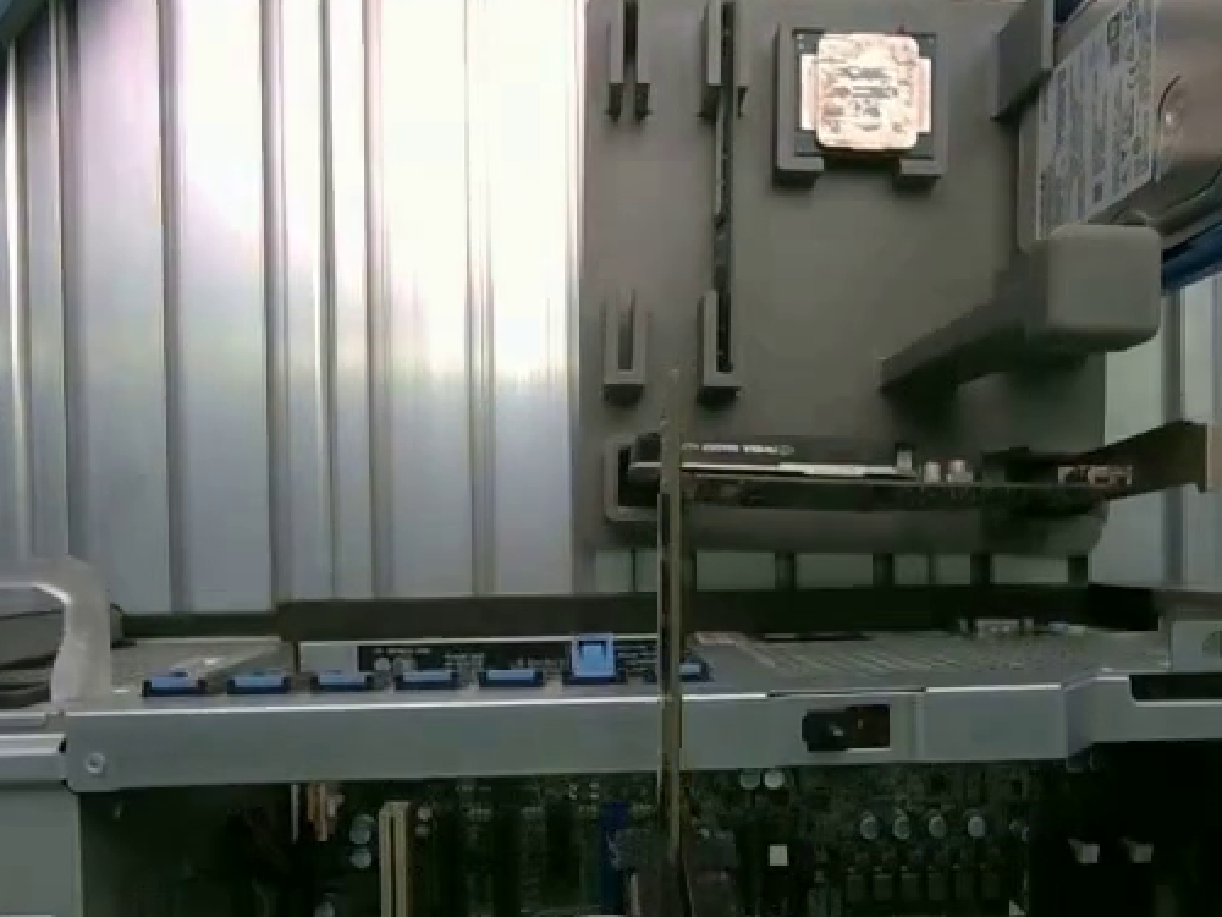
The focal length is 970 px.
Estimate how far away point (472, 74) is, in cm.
37.6
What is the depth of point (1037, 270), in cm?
24.7
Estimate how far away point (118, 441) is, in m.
0.373
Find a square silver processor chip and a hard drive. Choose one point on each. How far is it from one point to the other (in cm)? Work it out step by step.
Square silver processor chip: pixel (871, 77), depth ≈ 35.8 cm
Hard drive: pixel (1201, 86), depth ≈ 25.7 cm
Gap in the image plane ≈ 8.2 cm
Depth gap = 35.8 − 25.7 = 10.1 cm
Straight-line distance = √(gap in the image plane² + depth gap²) = √(8.2² + 10.1²) = 13.0 cm
